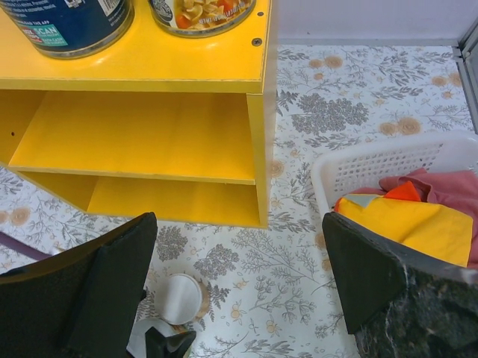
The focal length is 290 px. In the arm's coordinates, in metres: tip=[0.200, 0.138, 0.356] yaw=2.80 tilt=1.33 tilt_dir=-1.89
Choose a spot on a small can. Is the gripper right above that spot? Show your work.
Small can: at (65, 29)
Spot straight below the gripper: (265, 291)
Offset right in the picture ≈ -0.119 m
Offset up in the picture ≈ 0.134 m
Picture right, in the arm's axes = (cos(yaw), sin(yaw)) = (cos(2.80), sin(2.80)) = (-0.942, 0.335)
Picture up, in the arm's axes = (-sin(yaw), cos(yaw)) = (-0.335, -0.942)
Move = offset right × picture right + offset up × picture up = -0.119 × (-0.942, 0.335) + 0.134 × (-0.335, -0.942) = (0.067, -0.166) m
New position = tip + move = (0.200, 0.138) + (0.067, -0.166) = (0.267, -0.028) m
Distance to move = √(0.067² + (-0.166)²) = 0.179 m
Lined up (within 0.02 m)? 0.179 ≥ 0.02, so no
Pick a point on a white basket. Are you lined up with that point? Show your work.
White basket: at (355, 167)
Spot straight below the gripper: (265, 291)
Offset right in the picture ≈ 0.152 m
Offset up in the picture ≈ 0.174 m
Picture right, in the arm's axes = (cos(yaw), sin(yaw)) = (cos(2.80), sin(2.80)) = (-0.942, 0.335)
Picture up, in the arm's axes = (-sin(yaw), cos(yaw)) = (-0.335, -0.942)
Move = offset right × picture right + offset up × picture up = 0.152 × (-0.942, 0.335) + 0.174 × (-0.335, -0.942) = (-0.201, -0.113) m
New position = tip + move = (0.200, 0.138) + (-0.201, -0.113) = (-0.001, 0.025) m
Distance to move = √((-0.201)² + (-0.113)²) = 0.231 m
Lined up (within 0.02 m)? 0.231 ≥ 0.02, so no
